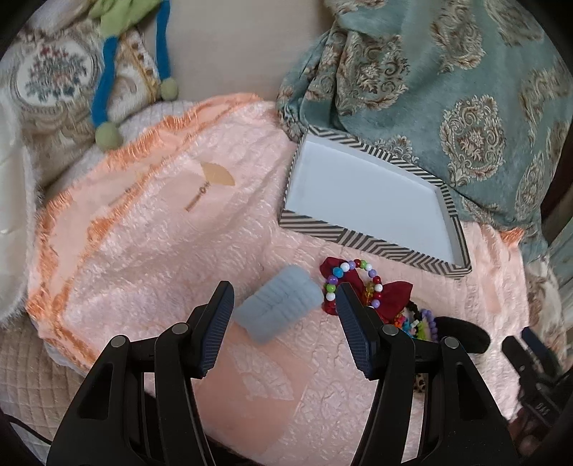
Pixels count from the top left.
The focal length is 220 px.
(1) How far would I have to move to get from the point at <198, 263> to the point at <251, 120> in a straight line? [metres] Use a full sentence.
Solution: The real-world distance between the point at <198, 263> and the point at <251, 120> is approximately 0.354 m.
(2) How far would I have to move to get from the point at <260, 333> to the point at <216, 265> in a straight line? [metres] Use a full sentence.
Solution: The real-world distance between the point at <260, 333> and the point at <216, 265> is approximately 0.078 m.
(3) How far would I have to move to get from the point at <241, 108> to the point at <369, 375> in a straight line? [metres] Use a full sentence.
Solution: The real-world distance between the point at <241, 108> and the point at <369, 375> is approximately 0.510 m.
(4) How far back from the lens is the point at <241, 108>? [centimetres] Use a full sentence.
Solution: From the lens, the point at <241, 108> is about 43.0 cm away.
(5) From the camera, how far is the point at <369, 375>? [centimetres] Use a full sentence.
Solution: The camera sees the point at <369, 375> at a depth of 6.3 cm.
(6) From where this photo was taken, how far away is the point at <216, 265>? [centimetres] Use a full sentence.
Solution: The depth of the point at <216, 265> is 20.8 cm.
